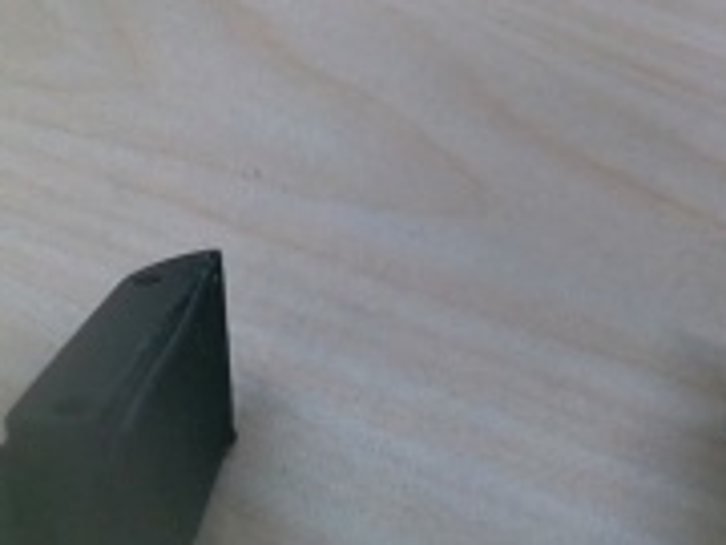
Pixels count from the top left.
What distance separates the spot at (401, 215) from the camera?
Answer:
It's roughly 12.5 centimeters from the lens.
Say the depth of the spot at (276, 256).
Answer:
12.3 centimeters, roughly.
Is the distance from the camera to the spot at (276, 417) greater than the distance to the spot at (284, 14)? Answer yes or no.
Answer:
No.
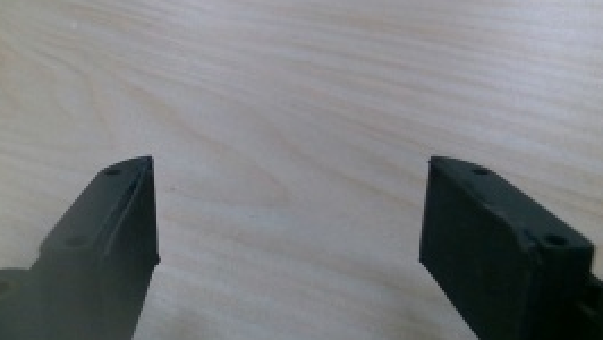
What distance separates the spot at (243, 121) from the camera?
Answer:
It's roughly 15.6 centimeters from the lens.
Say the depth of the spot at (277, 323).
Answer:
11.8 centimeters, roughly.
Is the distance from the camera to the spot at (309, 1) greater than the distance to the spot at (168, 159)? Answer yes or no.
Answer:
Yes.
